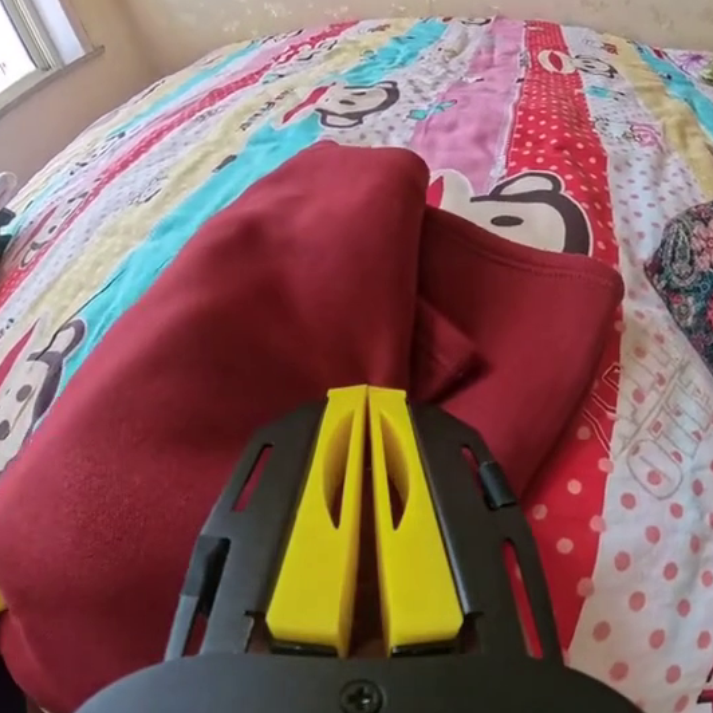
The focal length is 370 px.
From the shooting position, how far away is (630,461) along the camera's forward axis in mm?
160

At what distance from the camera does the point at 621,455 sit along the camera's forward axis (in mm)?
164

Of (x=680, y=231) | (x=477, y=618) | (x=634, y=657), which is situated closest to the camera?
(x=477, y=618)

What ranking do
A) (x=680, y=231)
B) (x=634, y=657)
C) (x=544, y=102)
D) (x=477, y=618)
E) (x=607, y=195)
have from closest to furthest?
(x=477, y=618)
(x=634, y=657)
(x=680, y=231)
(x=607, y=195)
(x=544, y=102)

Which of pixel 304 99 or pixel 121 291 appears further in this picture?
pixel 304 99

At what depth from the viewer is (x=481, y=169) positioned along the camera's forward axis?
14.22 inches

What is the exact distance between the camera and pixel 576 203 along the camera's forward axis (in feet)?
0.93

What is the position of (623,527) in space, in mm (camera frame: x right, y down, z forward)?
(129, 77, 139)

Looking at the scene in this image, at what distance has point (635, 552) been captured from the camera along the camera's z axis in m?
0.13

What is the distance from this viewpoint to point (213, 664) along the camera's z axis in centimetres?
4.1

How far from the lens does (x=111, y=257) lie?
381 mm

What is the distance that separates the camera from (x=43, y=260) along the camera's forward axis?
17.68 inches

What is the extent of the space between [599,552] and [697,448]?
9.5cm

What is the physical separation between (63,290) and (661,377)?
574mm

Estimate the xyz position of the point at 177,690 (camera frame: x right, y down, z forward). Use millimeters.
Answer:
(-27, 47, 37)

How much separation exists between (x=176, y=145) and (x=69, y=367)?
471 mm

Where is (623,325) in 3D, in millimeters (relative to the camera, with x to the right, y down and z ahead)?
(176, -26, 213)

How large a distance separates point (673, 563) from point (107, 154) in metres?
1.07

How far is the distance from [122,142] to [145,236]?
579mm

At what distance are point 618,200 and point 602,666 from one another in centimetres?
37.6

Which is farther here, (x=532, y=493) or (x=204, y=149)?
(x=204, y=149)

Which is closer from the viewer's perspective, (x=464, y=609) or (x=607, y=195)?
(x=464, y=609)

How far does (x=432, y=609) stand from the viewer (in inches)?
2.22
